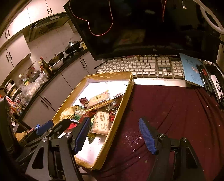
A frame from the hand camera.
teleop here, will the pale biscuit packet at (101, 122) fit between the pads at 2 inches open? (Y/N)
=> Y.
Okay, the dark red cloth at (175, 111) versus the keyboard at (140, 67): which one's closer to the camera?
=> The dark red cloth.
